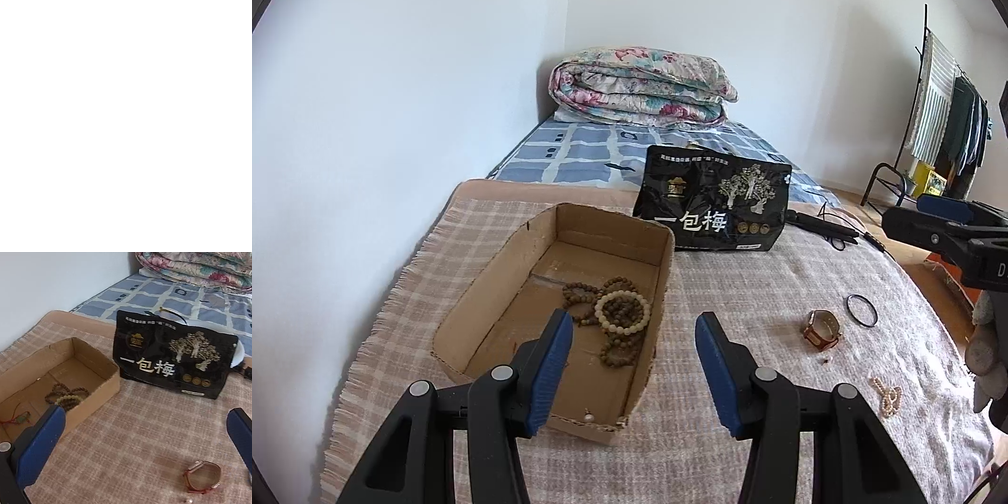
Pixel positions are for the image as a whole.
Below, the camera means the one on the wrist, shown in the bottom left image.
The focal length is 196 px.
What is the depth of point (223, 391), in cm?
41.1
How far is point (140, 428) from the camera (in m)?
0.330
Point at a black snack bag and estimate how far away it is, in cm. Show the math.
Pixel: (174, 364)
Edges: (113, 339), (230, 369)
Apparent size = √((230 - 113)² + (369 - 339)²) = 121 px
Physical size ≈ 23.8 cm
Depth = focal length · physical size / apparent size = 196 · 23.8 / 121 = 38.6 cm
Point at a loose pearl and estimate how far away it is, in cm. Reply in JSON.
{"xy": [188, 501], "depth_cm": 22.1}
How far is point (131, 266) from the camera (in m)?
1.136
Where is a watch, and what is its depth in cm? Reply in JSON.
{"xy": [202, 476], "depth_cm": 25.6}
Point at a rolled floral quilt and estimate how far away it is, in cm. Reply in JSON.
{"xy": [202, 259], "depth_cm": 95.3}
